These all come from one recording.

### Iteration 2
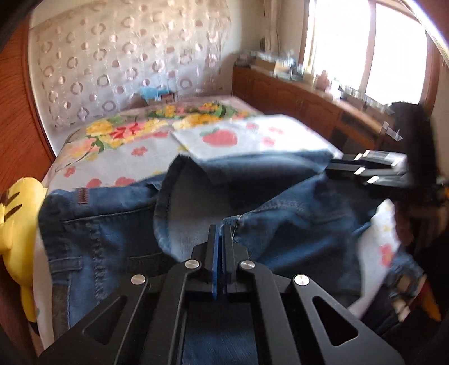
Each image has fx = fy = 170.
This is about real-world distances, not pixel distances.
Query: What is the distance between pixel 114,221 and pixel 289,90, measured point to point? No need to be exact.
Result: Approximately 1673 millimetres.
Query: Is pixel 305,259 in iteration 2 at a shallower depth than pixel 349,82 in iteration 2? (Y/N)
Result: Y.

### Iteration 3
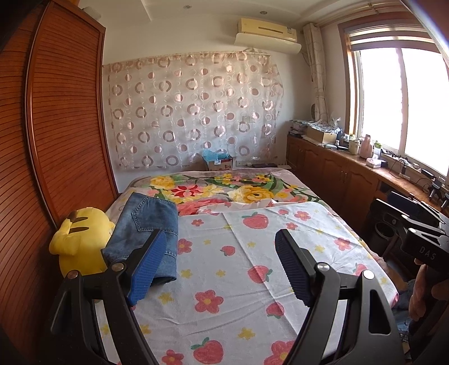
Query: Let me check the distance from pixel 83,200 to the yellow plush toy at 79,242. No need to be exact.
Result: Approximately 460 millimetres.
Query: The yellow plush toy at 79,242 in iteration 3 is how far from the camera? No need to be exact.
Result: Approximately 434 millimetres.
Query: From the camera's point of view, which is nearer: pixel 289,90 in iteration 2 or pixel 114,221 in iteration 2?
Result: Pixel 114,221 in iteration 2.
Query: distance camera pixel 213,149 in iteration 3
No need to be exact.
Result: Approximately 2146 millimetres.
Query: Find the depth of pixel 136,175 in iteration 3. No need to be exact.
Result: Approximately 2085 millimetres.
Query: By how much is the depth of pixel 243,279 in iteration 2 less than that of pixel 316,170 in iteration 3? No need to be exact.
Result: 1645 millimetres.
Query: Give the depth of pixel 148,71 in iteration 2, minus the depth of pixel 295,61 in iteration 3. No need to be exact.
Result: -316 millimetres.
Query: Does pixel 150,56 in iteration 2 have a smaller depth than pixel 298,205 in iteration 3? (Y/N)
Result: N.
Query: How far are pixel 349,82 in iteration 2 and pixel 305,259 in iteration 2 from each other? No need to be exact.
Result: Approximately 1836 millimetres.
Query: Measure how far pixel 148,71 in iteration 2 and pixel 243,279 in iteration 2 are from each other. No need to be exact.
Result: Approximately 2068 millimetres.
